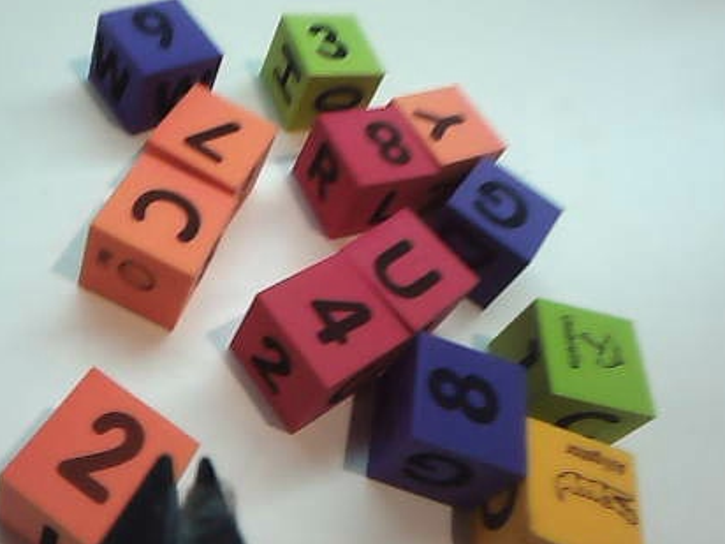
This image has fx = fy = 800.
Operator: What depth would a depth sensor at the camera report for the lime green block at (579,352) in m?
Robot: 0.37
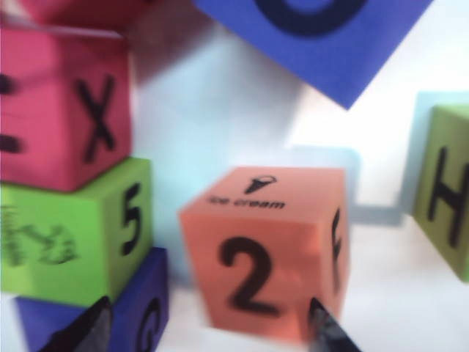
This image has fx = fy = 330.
Operator: What depth would a depth sensor at the camera report for the lime green block at (442,202) in m?
Robot: 0.12
